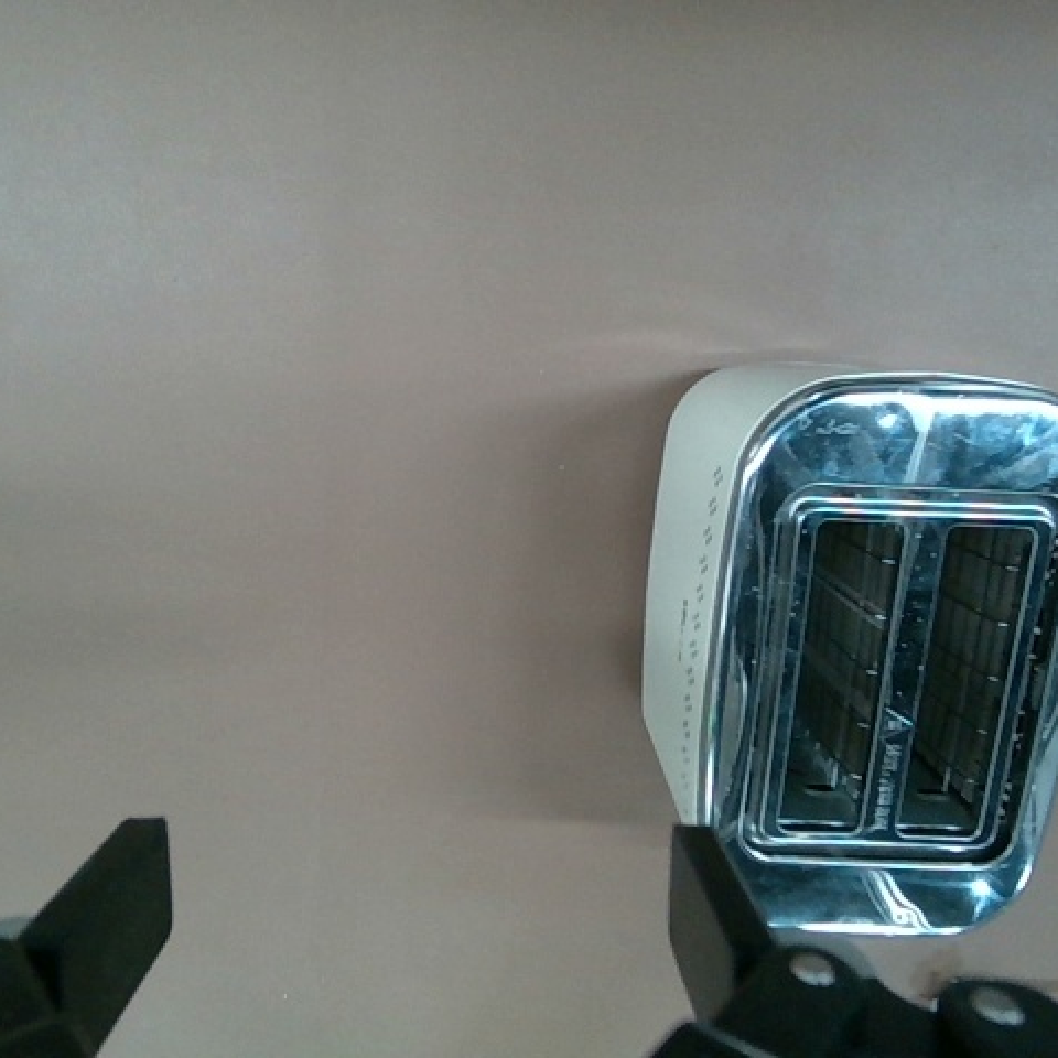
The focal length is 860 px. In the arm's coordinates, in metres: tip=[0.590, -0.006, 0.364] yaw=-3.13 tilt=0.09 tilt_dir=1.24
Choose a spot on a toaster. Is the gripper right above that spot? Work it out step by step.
Toaster: pixel (878, 541)
Where the gripper would land: (477, 512)
Gap right in the image ≈ 0.173 m
Gap up in the image ≈ 0.014 m, after correcting for the viewing angle (in raw pixels, the point is below the landing spot)
Image right, in the arm's axes = (cos(yaw), sin(yaw)) = (cos(-3.13), sin(-3.13)) = (-1.000, -0.012)
Image up, in the arm's axes = (-sin(yaw), cos(yaw)) = (0.012, -1.000)
Move = gap right × image right + gap up × image up = 0.173 × (-1.000, -0.012) + 0.014 × (0.012, -1.000) = (-0.173, -0.016) m
Target = tip + move = (0.590, -0.006) + (-0.173, -0.016) = (0.417, -0.022) m
Length of the move = √((-0.173)² + (-0.016)²) = 0.174 m
Lined up (within 0.02 m)? 0.174 ≥ 0.02, so no
